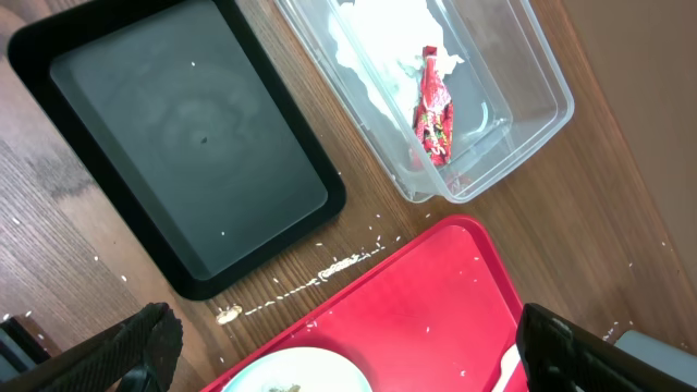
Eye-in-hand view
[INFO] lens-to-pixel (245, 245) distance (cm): 37
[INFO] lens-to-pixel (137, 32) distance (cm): 34
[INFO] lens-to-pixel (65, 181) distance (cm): 32
